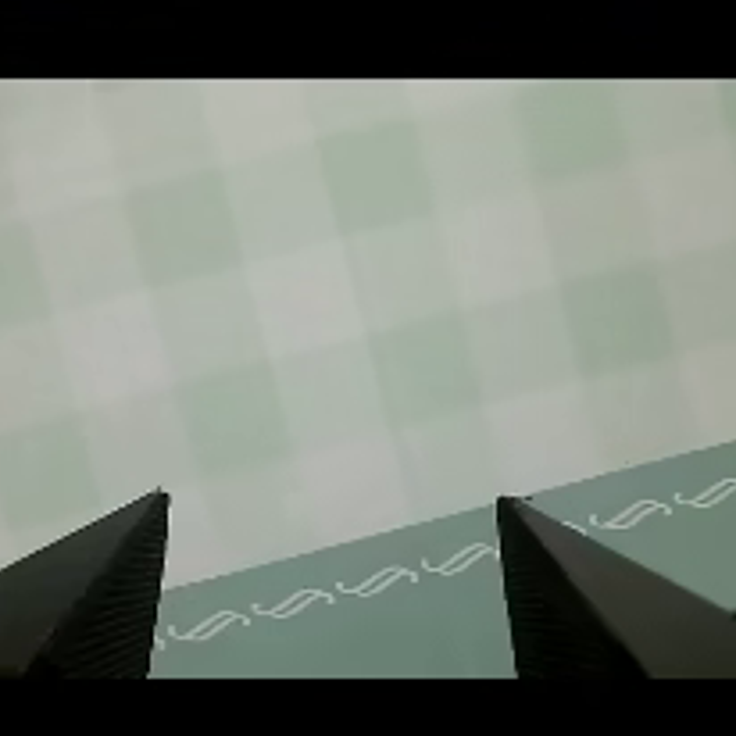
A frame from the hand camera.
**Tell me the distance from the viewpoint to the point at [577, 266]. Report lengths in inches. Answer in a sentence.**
The range from the camera to the point at [577, 266] is 13.3 in.

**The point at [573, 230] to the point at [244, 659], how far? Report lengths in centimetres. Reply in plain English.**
Straight-line distance, the point at [573, 230] to the point at [244, 659]: 21.2 cm.

